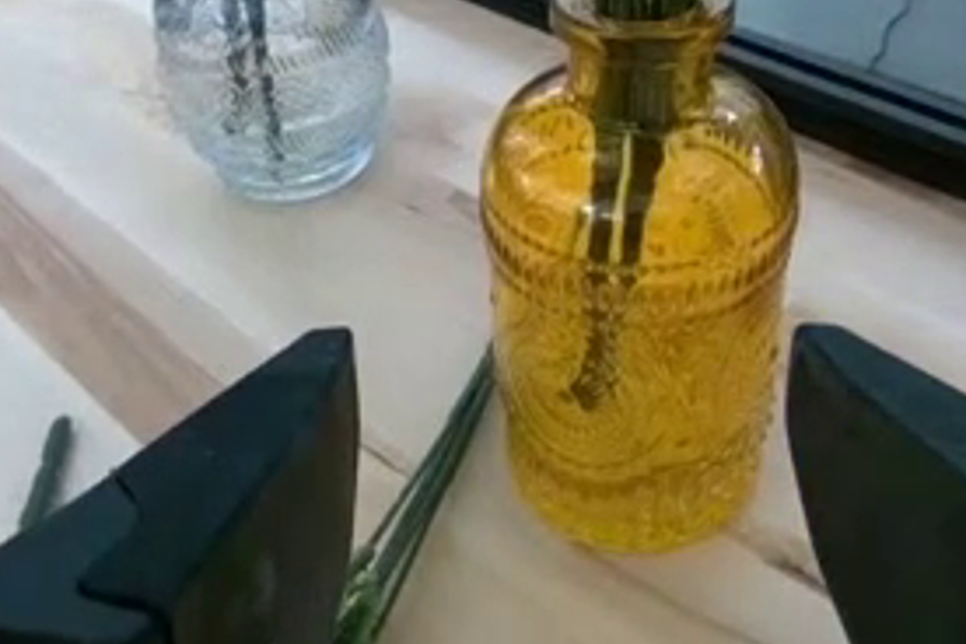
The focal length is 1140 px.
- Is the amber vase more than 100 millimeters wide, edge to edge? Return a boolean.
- false
